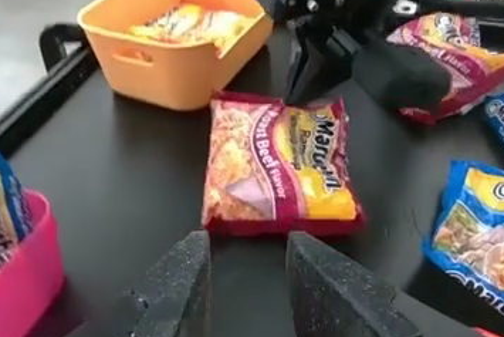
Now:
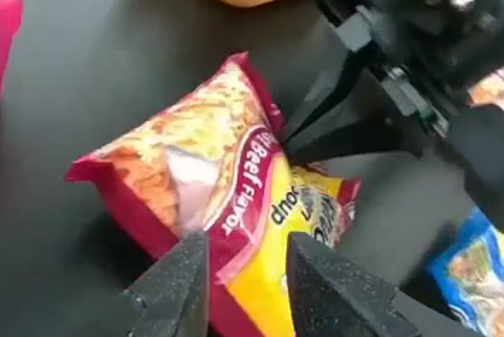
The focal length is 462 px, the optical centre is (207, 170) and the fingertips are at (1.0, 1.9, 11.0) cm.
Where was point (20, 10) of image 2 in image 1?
[54, 218]
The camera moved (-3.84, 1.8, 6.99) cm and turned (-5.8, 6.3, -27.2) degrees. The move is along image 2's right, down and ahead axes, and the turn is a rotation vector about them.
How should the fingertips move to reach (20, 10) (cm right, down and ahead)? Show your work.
Same point in image 1: (54, 218)
Lens distortion: small
Corrected for the turn = (54, 218) rotated by (5.8, -6.3, 27.2) degrees = (2, 83)
Disparity in y = 83 - 10 = 73 px
Pixels from centre = 83 - 170 = -87 px
Depth = (focal length * move down - pixels from centre * move ahead) / disparity = (462 * 1.8 - (-87) * 6.99) / 73 = (831.6 - (-608.13)) / 73 = 1439.73 / 73 = 19.7 cm
Right of the camera = (x - centre x) * depth / focal length = (20 - 207) * 19.7 / 462 = -8.0 cm
Down from the camera = (y - centre y) * depth / focal length = (10 - 170) * 19.7 / 462 = -6.8 cm
Offset = (right, down, depth) - fingertips = (-8.0, -6.8, 19.7) - (1.0, 1.9, 11.0) = (-9.0, -8.7, 8.7) cm
Would the fingertips close on that exact spot? no
